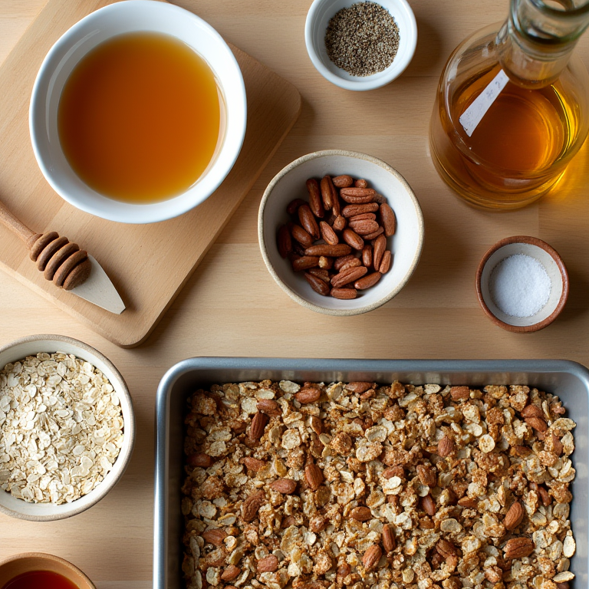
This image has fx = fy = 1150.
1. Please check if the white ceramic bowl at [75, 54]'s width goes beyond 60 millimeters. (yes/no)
yes
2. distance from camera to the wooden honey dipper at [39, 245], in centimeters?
69.9 centimeters
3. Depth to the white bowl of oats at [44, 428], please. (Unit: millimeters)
684 millimeters
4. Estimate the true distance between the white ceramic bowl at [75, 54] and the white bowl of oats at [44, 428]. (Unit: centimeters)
22.4 centimeters
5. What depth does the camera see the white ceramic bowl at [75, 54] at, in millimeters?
689 millimeters
